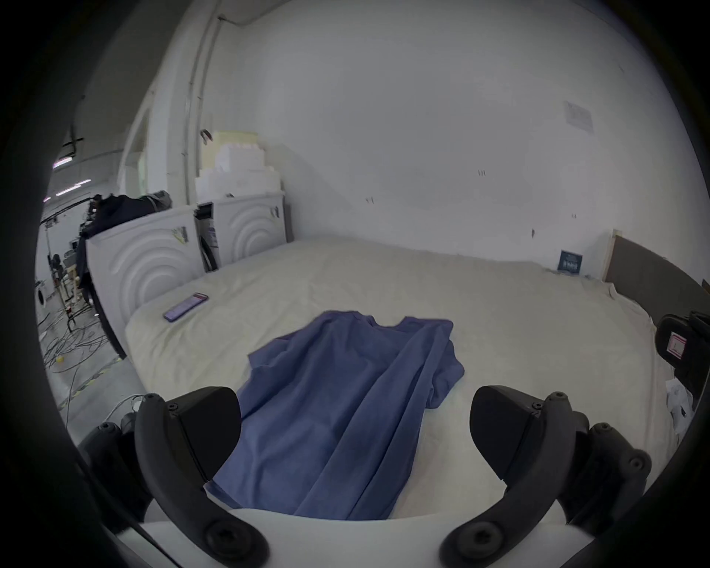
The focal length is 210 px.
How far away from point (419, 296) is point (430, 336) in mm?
224

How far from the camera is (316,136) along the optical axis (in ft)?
3.834

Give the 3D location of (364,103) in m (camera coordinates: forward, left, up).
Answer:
(0.961, -0.053, 1.099)

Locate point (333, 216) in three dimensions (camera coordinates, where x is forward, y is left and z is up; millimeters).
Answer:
(1353, 147, 458)

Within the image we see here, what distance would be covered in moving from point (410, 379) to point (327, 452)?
0.161 metres

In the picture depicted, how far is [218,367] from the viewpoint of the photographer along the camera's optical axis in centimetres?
34.5

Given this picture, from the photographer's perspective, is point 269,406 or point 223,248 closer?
point 269,406

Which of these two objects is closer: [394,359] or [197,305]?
[394,359]

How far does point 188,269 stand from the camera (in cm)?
77.3

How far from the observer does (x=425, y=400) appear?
25.9 centimetres

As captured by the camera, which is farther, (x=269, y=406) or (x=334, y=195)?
(x=334, y=195)

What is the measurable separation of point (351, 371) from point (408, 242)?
3.290ft

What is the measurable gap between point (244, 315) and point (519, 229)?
4.329ft

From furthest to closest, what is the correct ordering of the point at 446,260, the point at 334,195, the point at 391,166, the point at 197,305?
the point at 334,195 > the point at 391,166 > the point at 446,260 > the point at 197,305

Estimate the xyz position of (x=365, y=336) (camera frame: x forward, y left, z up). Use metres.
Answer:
(0.432, -0.021, -0.109)

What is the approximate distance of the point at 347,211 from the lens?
4.271 feet

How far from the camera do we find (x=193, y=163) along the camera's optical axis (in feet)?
4.059

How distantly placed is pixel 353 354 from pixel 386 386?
0.102 metres

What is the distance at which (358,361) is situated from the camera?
368 millimetres

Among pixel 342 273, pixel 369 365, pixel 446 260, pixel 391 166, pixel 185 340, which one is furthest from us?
pixel 391 166

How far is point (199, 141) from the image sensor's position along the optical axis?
1.205m

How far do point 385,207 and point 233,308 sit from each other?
994mm

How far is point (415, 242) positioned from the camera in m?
1.194
